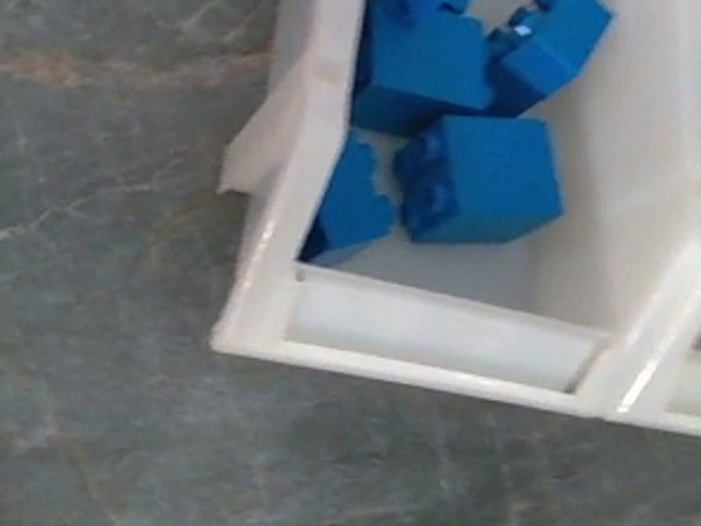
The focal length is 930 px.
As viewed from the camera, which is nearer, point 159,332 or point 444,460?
point 159,332

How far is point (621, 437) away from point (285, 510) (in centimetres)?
12.0

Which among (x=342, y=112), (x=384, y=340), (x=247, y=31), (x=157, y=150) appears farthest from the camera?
(x=247, y=31)

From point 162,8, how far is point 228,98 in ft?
0.114

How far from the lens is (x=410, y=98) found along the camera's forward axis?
277 millimetres

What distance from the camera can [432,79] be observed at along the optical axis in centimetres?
27.8

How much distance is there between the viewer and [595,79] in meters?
0.298

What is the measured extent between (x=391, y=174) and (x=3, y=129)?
0.382ft

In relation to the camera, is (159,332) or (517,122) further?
(517,122)

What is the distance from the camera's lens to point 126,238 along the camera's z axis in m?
0.264

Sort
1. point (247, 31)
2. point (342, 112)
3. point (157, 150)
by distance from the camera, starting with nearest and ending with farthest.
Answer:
point (342, 112) → point (157, 150) → point (247, 31)

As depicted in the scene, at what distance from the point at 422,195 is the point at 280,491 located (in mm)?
93

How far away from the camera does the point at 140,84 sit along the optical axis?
0.277m

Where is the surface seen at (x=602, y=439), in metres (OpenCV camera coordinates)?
(0.084, 0.058, 0.312)

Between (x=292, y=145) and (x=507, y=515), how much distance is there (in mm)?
145

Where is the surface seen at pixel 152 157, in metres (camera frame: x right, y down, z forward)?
(-0.057, -0.031, 0.272)

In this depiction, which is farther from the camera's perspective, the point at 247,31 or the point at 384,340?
the point at 247,31

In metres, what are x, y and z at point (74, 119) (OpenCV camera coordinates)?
(-0.078, -0.041, 0.266)

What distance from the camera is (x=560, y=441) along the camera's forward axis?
305 mm

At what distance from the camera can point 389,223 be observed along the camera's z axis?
10.30 inches

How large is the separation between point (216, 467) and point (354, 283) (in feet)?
0.214

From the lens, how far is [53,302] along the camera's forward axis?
25.2 cm

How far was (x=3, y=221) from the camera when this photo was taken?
252mm
